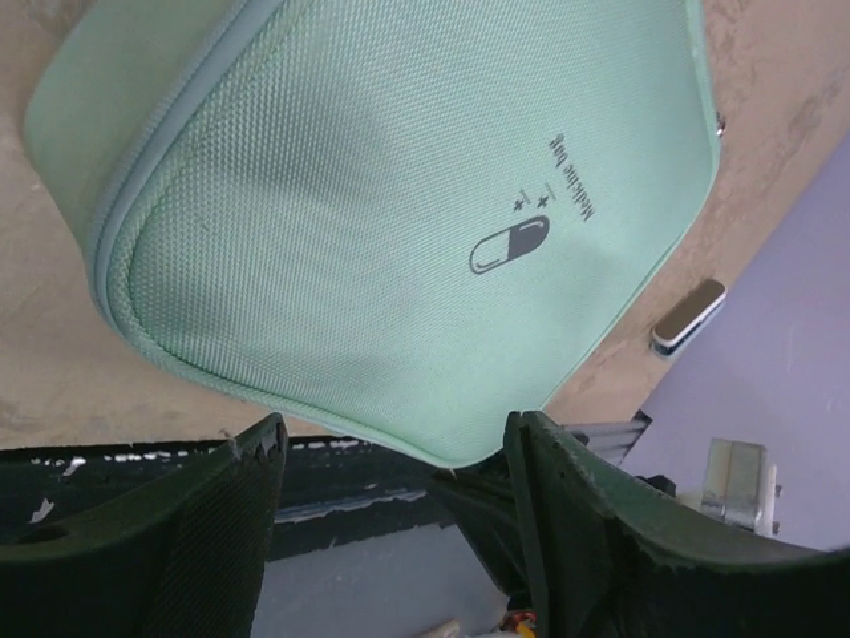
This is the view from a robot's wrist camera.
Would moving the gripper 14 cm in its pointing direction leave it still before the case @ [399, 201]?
No
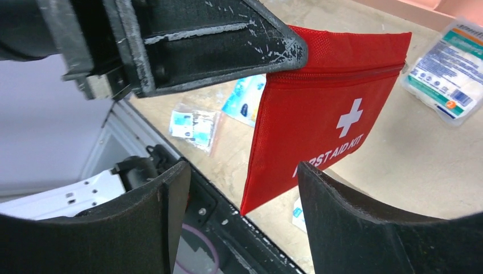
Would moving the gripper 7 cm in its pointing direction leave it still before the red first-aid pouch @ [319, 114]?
No
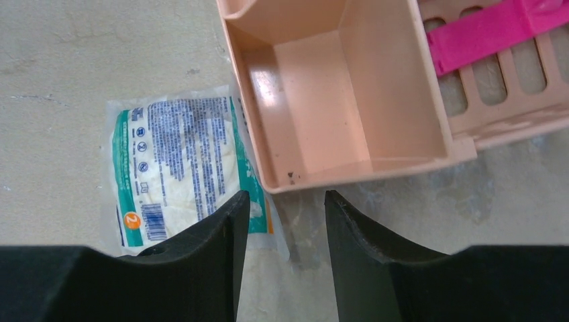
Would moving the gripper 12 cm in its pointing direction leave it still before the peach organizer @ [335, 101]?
No
